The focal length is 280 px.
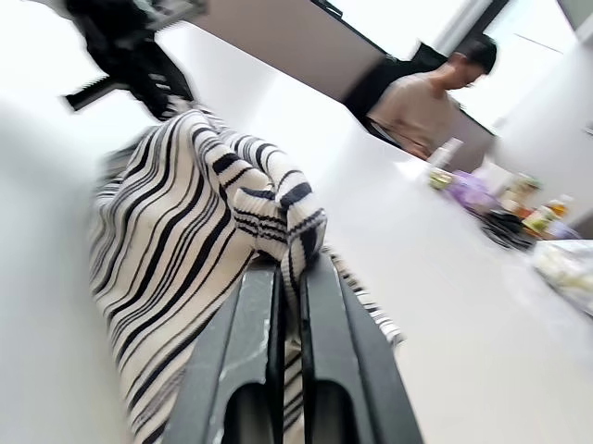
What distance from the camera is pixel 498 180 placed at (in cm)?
80.0

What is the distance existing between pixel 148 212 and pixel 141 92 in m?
0.13

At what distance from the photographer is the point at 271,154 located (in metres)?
0.11

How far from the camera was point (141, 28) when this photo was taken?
21.1 centimetres

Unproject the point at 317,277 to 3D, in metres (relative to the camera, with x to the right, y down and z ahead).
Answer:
(0.006, 0.010, 0.073)

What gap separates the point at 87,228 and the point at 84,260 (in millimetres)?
25

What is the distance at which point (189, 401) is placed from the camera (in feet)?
0.18

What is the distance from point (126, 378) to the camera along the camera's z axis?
0.13 meters

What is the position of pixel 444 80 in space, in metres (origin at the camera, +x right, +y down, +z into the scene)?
(0.756, -0.799, 1.421)

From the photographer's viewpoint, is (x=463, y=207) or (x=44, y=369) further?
(x=463, y=207)

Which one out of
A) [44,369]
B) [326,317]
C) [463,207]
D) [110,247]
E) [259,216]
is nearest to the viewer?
[326,317]

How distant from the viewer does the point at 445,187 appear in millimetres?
802

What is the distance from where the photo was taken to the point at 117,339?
145mm

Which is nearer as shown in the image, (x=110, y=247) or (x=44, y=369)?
(x=44, y=369)

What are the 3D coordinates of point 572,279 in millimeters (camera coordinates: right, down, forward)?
(657, 96, 659)

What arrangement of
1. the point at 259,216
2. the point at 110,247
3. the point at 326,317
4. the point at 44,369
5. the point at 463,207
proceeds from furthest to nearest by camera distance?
the point at 463,207 → the point at 110,247 → the point at 44,369 → the point at 259,216 → the point at 326,317

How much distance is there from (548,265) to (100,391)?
0.93m

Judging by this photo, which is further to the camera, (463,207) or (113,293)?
(463,207)

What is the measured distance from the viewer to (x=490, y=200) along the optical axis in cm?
80.2

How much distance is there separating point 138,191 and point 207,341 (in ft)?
0.48

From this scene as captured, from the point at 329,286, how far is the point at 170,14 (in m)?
0.26

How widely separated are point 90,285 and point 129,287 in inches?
0.98

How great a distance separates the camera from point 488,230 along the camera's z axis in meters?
0.78
